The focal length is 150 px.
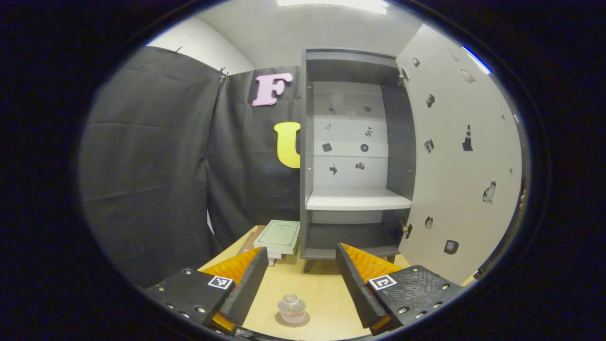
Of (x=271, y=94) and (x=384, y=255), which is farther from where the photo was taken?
(x=271, y=94)

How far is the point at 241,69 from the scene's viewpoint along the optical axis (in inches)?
63.82

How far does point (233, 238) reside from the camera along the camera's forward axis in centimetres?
92.3

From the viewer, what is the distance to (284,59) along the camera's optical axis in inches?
72.24

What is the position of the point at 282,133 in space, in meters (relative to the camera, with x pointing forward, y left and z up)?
(0.900, 0.121, 0.274)

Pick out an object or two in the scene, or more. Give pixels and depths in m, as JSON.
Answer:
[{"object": "small sticker-dotted cabinet", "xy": [352, 156], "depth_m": 0.688}]

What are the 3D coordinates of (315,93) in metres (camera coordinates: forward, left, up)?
(0.688, -0.068, 0.470)

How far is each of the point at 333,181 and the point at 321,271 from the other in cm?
47.7

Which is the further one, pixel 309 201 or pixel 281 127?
pixel 281 127

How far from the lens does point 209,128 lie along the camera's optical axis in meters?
0.893

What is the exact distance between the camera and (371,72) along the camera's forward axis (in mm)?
479

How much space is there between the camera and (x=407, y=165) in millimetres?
453

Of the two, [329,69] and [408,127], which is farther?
[329,69]

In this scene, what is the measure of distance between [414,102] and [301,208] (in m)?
0.532

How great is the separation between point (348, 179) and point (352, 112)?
14.99 inches

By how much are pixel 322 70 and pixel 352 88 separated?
21.5 centimetres

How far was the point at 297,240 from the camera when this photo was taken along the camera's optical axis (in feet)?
1.976

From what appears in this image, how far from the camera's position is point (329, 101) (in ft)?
2.239
